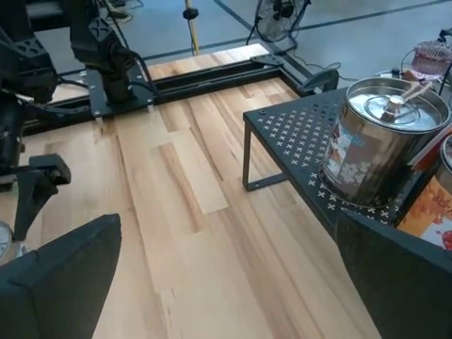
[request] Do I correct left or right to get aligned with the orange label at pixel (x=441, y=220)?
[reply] Right
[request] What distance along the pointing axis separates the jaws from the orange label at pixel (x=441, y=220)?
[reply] 8.2 cm
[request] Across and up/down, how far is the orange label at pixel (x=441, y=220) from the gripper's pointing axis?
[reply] Right 14.8 cm, then down 4.6 cm
